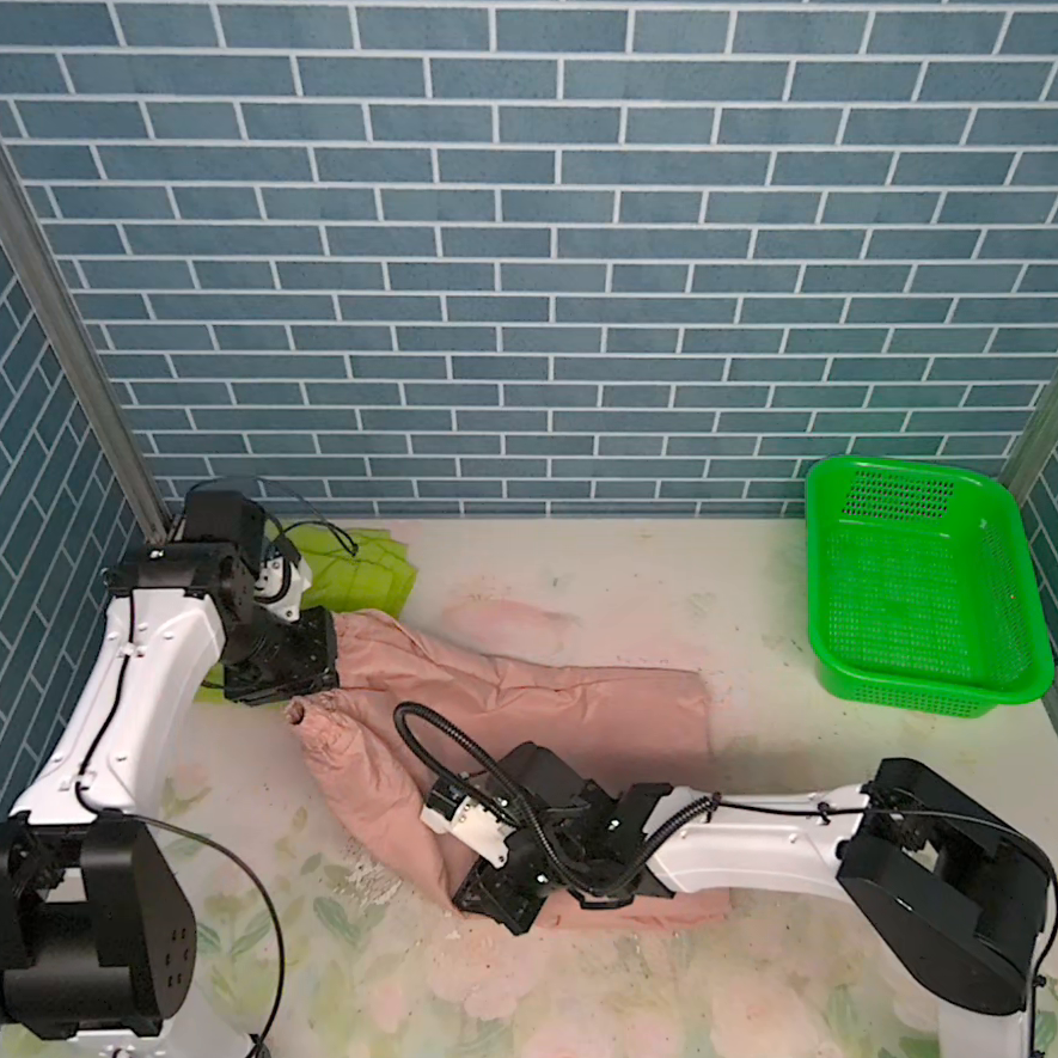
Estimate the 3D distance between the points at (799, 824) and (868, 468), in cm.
77.1
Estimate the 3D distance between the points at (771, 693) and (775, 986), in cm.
34.7
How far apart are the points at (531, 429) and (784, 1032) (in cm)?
76.1
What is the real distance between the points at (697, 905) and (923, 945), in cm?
38.0
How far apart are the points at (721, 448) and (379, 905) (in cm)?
72.1
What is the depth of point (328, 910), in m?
0.893
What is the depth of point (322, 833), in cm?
94.7
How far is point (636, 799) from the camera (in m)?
0.690
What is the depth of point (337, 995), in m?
0.839
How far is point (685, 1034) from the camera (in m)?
0.816
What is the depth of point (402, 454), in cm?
120.8
